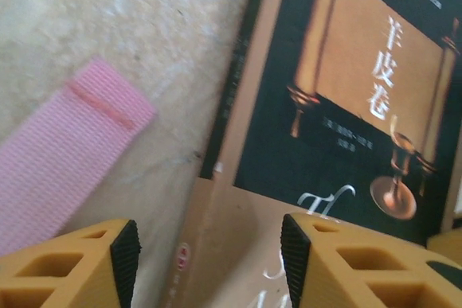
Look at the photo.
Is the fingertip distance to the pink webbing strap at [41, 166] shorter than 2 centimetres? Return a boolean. false
